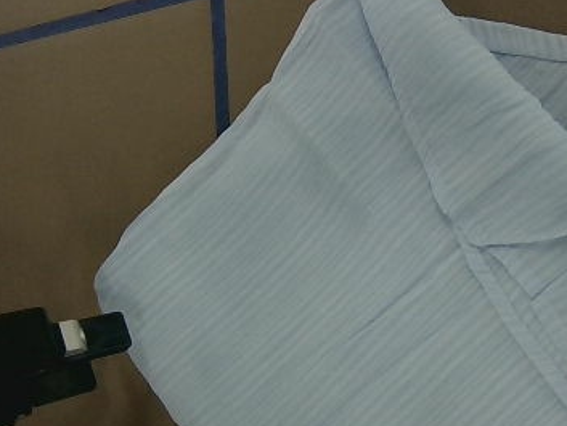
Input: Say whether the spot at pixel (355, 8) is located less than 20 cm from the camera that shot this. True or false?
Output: false
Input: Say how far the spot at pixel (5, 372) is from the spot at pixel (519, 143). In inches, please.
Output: About 10 in.
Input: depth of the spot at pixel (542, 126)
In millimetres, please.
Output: 338 mm or so.
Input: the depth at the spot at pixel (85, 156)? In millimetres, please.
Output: Approximately 508 mm.
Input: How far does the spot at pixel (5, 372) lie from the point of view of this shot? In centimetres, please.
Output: The spot at pixel (5, 372) sits about 36 cm away.
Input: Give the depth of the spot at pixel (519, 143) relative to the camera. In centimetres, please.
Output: The spot at pixel (519, 143) sits about 34 cm away.
